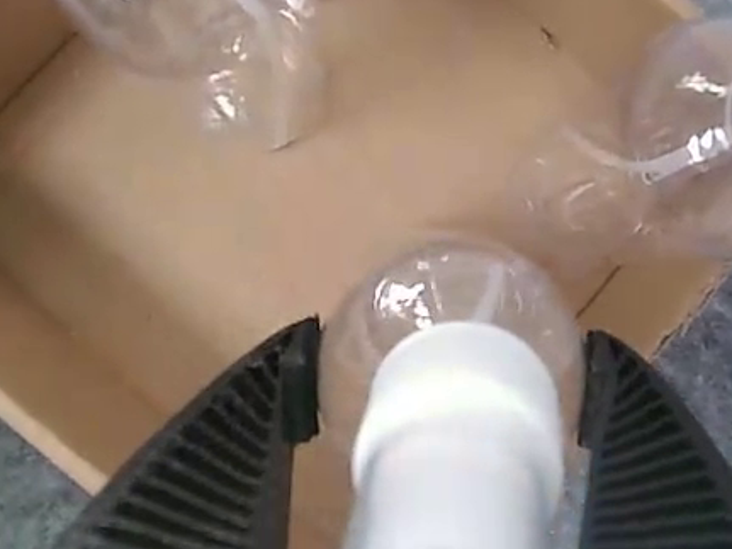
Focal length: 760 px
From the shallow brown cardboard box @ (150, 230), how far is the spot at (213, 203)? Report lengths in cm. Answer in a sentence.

Measured in 3D, the distance from the shallow brown cardboard box @ (150, 230) to the spot at (213, 203) is 2.2 cm.

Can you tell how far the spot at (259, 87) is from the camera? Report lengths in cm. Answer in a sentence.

In camera coordinates, the spot at (259, 87) has a depth of 26.0 cm.

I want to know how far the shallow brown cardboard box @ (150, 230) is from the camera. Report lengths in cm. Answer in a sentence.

The shallow brown cardboard box @ (150, 230) sits 26.1 cm from the camera.

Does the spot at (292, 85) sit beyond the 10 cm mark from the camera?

Yes

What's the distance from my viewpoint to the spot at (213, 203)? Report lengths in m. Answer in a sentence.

Looking through the camera, the spot at (213, 203) is about 0.261 m away.

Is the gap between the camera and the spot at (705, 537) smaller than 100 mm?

Yes

